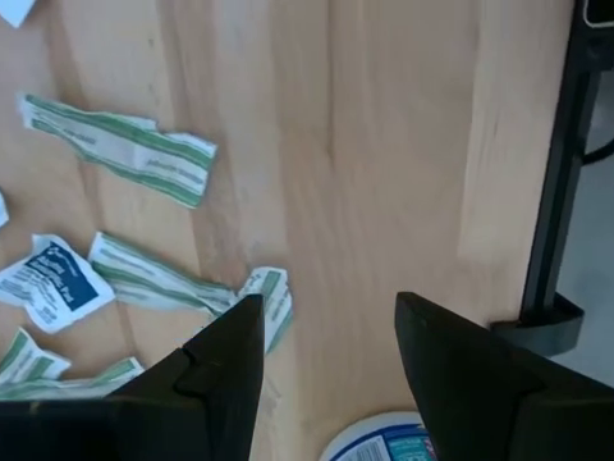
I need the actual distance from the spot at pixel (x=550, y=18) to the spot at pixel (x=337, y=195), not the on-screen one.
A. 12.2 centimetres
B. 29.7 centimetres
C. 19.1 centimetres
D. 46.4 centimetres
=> A
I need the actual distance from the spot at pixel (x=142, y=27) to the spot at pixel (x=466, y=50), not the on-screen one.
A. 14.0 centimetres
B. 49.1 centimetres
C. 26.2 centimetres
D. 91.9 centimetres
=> A
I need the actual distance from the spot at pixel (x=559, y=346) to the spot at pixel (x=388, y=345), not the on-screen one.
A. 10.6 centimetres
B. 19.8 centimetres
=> A
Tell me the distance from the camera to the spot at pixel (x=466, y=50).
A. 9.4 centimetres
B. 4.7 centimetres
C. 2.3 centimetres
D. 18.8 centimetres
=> D
